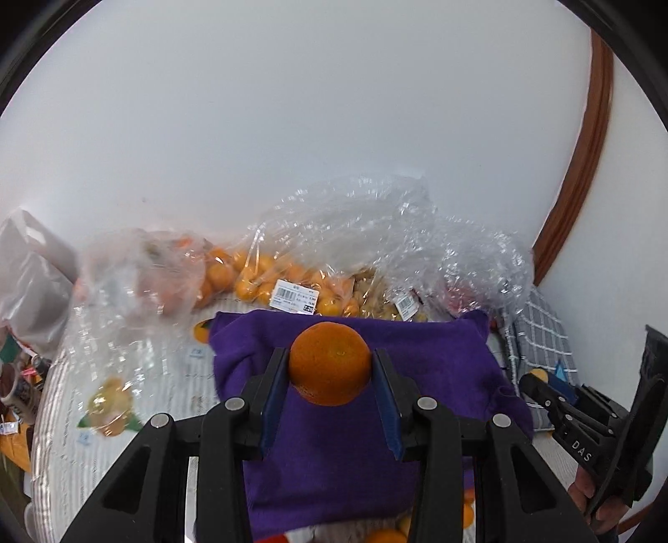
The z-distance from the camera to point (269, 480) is 0.16 metres.
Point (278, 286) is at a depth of 0.33 metres.
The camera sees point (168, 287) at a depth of 0.24 metres.
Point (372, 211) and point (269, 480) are 0.35 metres apart.
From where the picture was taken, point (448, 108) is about 0.30 metres away.
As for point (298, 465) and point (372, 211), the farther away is point (372, 211).
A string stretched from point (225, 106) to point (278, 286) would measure 0.26 metres.
